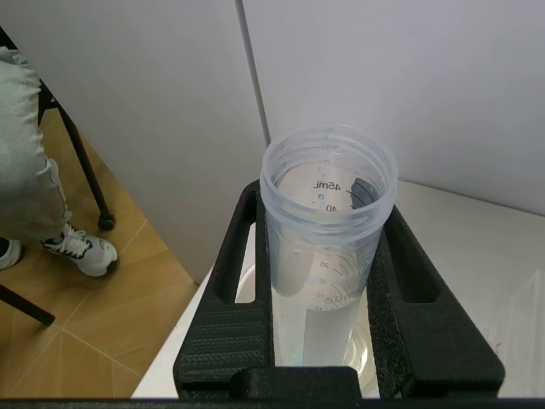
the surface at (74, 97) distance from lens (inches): 22
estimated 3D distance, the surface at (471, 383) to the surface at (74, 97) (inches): 25
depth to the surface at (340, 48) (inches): 10
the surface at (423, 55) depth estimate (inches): 9
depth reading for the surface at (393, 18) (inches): 9
